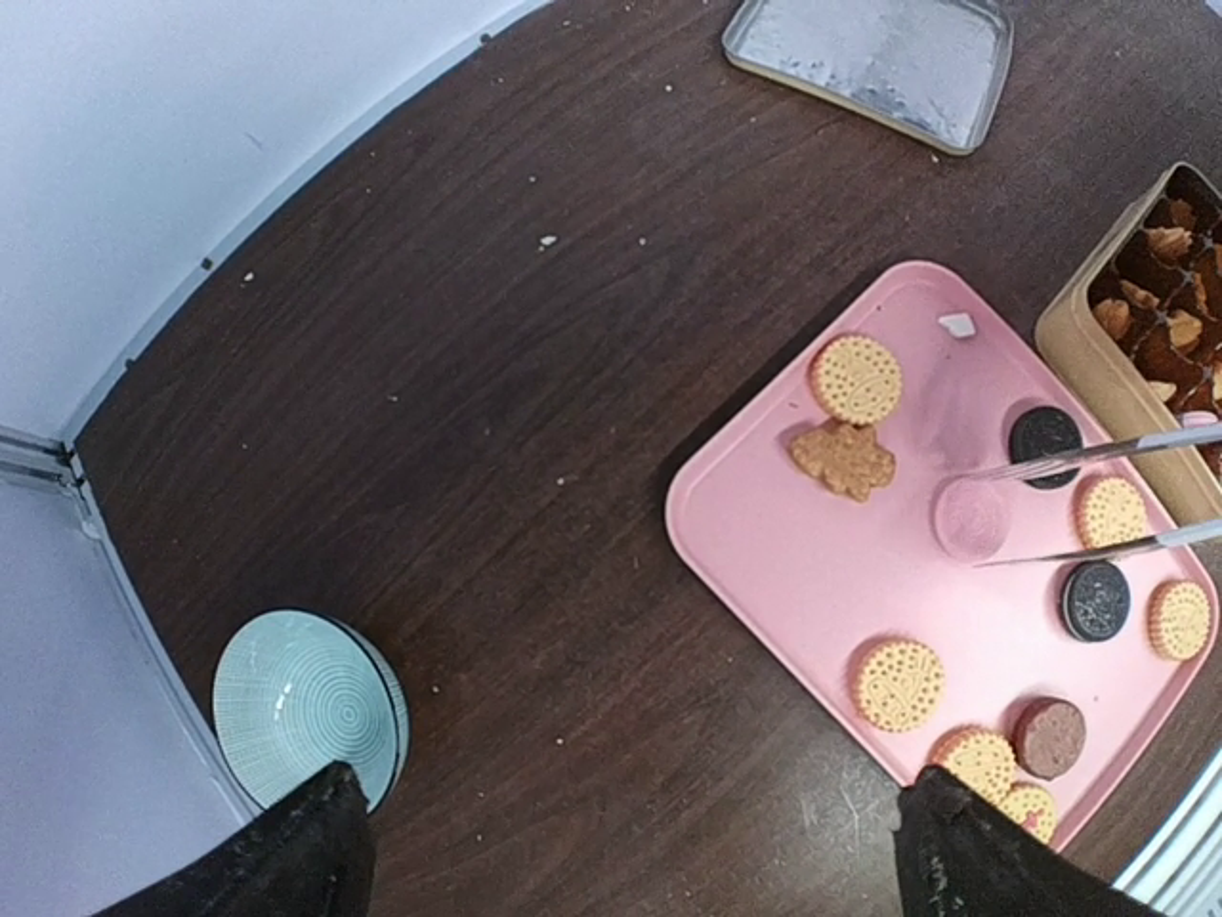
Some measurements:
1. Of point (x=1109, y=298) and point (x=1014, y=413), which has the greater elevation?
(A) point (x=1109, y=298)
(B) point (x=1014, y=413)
A
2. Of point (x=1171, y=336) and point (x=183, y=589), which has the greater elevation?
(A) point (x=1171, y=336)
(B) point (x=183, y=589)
A
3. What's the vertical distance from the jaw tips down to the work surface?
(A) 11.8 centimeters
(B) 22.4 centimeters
B
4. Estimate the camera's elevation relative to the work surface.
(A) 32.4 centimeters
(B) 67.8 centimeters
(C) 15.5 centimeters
A
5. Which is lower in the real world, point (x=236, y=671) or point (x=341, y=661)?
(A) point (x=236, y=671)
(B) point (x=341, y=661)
B
